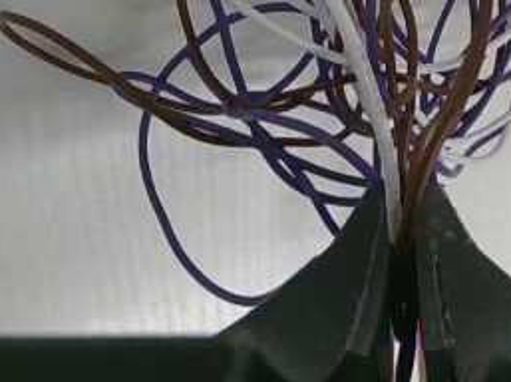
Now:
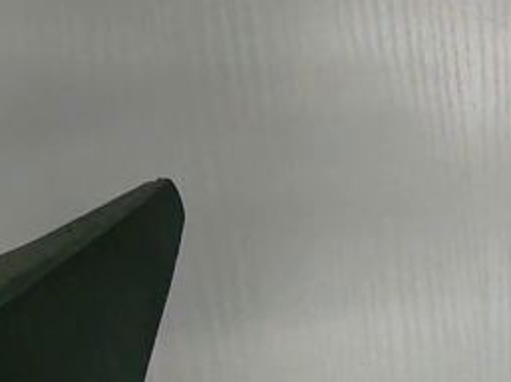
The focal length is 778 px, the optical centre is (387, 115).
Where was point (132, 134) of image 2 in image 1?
out of view
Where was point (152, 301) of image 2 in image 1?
on the gripper
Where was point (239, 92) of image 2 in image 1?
out of view
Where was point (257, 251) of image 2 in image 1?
out of view
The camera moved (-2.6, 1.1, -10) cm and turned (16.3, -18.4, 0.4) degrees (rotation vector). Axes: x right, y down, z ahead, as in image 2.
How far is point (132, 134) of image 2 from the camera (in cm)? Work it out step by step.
Same point in image 1: out of view, so can't triangulate
Depth: about 26.6 cm
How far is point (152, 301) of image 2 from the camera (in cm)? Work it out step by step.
Same point in image 1: it moves with the camera, so can't triangulate
Depth: about 13.4 cm
